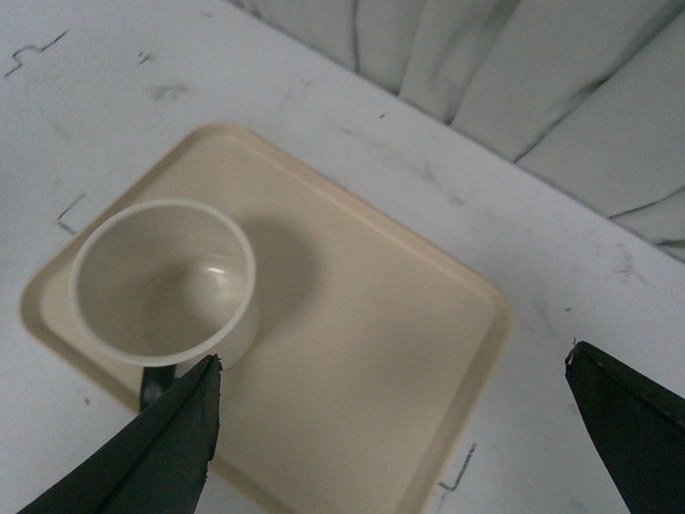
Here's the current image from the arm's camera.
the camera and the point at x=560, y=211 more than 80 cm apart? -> nope
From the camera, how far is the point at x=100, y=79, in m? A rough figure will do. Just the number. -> 0.38
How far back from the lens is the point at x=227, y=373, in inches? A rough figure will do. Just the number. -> 11
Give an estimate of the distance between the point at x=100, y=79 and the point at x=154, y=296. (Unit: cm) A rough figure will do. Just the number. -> 22
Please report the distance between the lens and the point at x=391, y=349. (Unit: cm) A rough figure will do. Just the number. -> 31
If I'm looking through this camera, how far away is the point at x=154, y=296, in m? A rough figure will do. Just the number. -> 0.30
